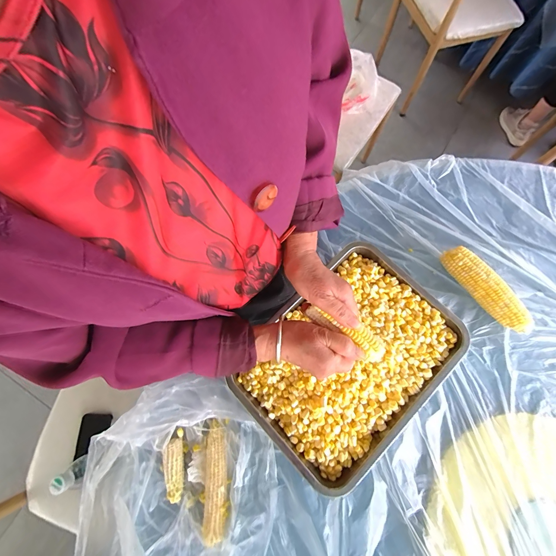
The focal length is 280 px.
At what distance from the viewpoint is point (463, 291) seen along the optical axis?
0.522 metres

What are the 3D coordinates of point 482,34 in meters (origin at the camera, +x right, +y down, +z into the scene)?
(0.855, -1.021, 1.175)

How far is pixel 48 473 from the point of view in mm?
753

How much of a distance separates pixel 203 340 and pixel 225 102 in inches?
9.94

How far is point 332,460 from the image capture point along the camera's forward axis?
429 mm

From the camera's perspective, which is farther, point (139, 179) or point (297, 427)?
point (297, 427)

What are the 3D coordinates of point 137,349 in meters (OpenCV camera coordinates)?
(-0.163, 0.083, 0.326)

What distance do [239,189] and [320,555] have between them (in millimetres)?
512

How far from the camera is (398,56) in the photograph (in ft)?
5.312

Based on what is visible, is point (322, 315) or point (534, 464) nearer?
point (322, 315)

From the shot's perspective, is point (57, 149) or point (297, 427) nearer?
point (57, 149)

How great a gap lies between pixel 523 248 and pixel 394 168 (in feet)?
0.987

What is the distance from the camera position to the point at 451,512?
1.401 feet

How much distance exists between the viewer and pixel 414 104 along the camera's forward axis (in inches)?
59.76

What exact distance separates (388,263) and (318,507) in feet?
1.316

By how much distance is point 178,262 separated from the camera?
0.755ft

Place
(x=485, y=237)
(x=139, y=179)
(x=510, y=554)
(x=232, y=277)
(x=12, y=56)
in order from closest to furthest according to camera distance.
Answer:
(x=12, y=56) → (x=139, y=179) → (x=232, y=277) → (x=510, y=554) → (x=485, y=237)

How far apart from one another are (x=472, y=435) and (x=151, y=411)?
51.3 centimetres

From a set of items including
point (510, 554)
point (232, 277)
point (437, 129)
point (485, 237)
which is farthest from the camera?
point (437, 129)

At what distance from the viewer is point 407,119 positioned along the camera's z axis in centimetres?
152.6

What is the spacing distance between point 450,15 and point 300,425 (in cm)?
161.9

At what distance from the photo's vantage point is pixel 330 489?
40.6cm

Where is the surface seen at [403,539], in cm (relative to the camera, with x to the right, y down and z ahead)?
(18.6, 38.7, 41.6)
